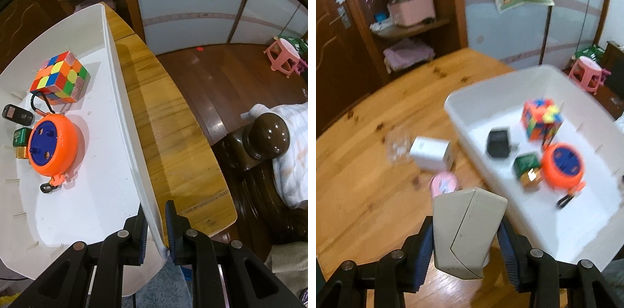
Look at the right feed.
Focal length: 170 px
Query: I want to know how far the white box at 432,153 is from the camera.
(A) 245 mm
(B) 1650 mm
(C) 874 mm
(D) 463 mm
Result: (A) 245 mm
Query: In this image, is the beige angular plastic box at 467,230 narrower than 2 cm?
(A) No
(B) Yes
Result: (A) No
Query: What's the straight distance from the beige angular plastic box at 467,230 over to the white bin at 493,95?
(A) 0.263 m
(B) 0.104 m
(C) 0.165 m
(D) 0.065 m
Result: (A) 0.263 m
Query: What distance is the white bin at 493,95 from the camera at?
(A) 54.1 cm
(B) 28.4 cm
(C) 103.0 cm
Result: (B) 28.4 cm
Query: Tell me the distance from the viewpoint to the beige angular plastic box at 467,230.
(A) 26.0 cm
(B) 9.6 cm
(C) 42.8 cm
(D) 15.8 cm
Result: (B) 9.6 cm
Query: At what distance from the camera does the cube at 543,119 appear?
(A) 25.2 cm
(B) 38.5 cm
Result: (A) 25.2 cm
